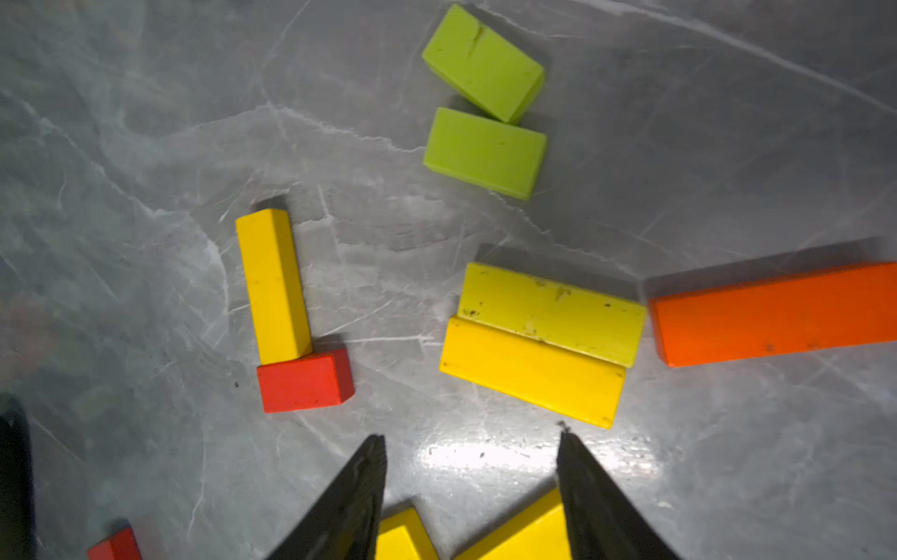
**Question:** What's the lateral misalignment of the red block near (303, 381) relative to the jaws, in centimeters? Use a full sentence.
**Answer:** The side-to-side move that centers the gripper on the red block near (303, 381) is 9.7 centimeters left.

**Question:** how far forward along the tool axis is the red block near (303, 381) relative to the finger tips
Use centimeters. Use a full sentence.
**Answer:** Along the gripper's pointing direction, the red block near (303, 381) lies ahead of the fingertips by 8.5 centimeters.

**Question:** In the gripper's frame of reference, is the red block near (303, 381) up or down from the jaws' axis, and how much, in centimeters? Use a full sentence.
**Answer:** For the arm to point straight at the red block near (303, 381), its up/down shift in the gripper's own frame is 5.5 centimeters down.

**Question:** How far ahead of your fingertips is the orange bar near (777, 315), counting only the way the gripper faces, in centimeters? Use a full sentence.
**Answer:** For the fingertips to be even with the orange bar near (777, 315), the arm must advance 5.2 centimeters.

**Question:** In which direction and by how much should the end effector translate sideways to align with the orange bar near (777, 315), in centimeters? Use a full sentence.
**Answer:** The lateral shift required before the jaws line up with the orange bar near (777, 315) is 13.6 centimeters right.

